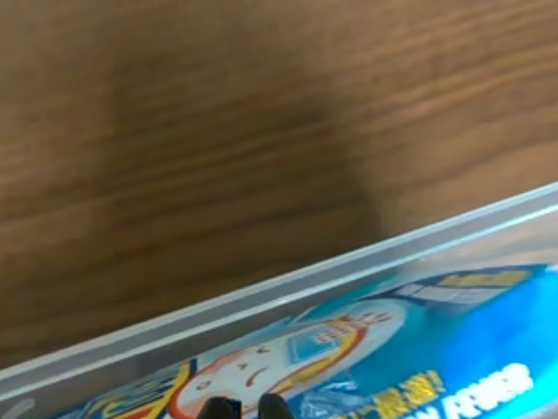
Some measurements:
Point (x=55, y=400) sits 208mm from the camera.
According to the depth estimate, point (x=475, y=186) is 238mm from the camera.
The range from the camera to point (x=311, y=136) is 232mm.
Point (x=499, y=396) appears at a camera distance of 113mm.
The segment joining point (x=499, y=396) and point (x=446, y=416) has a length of 11mm.
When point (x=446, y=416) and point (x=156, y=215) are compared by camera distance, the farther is point (x=156, y=215).
